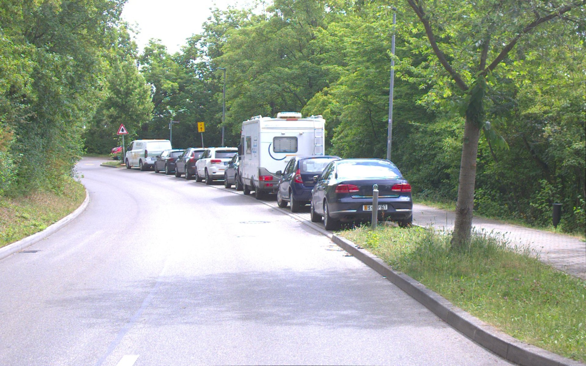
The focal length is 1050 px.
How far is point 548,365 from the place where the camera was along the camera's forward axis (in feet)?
24.0

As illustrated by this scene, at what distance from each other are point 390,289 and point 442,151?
71.1 feet

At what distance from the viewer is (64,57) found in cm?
2680

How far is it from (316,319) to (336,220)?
1140 centimetres

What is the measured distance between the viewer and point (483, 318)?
30.3 ft

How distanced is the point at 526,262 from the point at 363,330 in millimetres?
4179

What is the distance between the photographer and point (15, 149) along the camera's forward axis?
22884mm

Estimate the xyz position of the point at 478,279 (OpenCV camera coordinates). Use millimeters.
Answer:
(2145, 1145, 11989)

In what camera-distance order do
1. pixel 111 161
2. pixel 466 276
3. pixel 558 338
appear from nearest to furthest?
pixel 558 338, pixel 466 276, pixel 111 161

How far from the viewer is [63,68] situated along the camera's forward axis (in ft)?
89.1

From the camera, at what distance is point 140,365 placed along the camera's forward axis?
25.9 ft

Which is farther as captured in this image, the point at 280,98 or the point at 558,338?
the point at 280,98

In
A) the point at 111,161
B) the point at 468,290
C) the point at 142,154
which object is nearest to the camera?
the point at 468,290

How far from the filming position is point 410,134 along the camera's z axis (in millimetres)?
37012

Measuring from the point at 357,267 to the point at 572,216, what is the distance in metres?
11.1

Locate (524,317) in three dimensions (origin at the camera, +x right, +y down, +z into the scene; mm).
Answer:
(1896, 1117, 8492)

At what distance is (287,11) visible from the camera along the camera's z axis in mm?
62120

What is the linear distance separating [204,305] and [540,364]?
4.59 metres

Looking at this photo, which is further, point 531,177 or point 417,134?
point 417,134

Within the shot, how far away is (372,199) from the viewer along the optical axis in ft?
67.8

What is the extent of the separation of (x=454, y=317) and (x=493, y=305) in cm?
46

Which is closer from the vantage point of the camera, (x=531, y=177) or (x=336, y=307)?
(x=336, y=307)

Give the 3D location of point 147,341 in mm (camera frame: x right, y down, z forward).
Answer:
(-1229, 1377, 8944)
